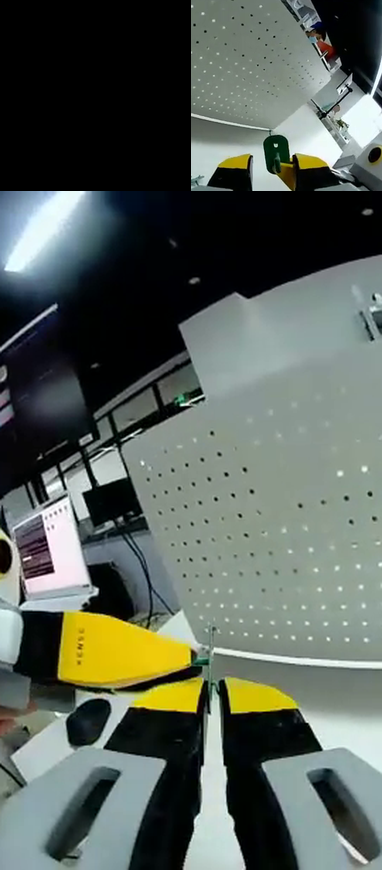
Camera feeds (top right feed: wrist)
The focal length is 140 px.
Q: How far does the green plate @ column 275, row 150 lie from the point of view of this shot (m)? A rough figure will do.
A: Close to 0.13 metres.
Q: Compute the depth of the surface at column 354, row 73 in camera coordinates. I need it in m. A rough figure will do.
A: Somewhere near 4.89 metres.
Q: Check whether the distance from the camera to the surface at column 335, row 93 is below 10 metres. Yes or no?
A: Yes.
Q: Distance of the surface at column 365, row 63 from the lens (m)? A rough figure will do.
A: It's 3.67 metres away.
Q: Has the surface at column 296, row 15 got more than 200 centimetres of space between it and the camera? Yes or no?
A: Yes.
